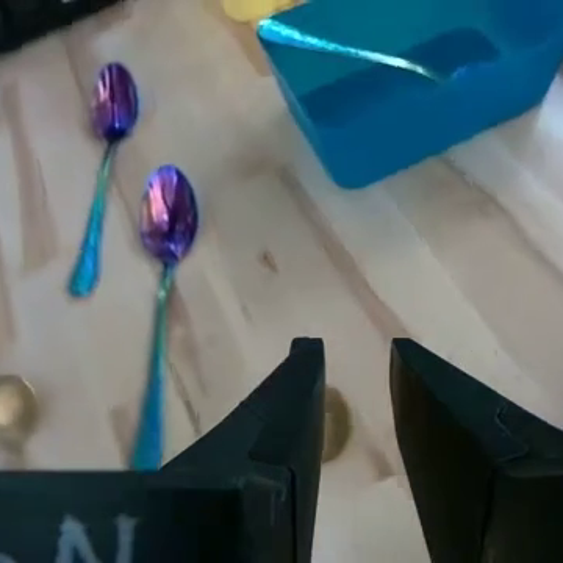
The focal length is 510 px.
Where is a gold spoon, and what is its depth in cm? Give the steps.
Pixel: (7, 415)
Edges: (2, 447), (13, 376)
Size in the image = sqrt((13 - 2)^2 + (447 - 376)^2) = 72 px
Real size: about 4.3 cm
Depth = focal length * real size / size in the image = 510 * 4.3 / 72 = 30.5 cm
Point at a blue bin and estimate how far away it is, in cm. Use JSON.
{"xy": [382, 118], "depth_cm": 30.1}
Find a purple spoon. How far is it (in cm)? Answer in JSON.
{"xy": [168, 229], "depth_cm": 33.5}
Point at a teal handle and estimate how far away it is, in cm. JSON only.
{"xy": [83, 280], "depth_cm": 35.1}
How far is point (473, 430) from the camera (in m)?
0.068
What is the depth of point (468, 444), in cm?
6.9
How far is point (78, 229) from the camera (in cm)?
37.7
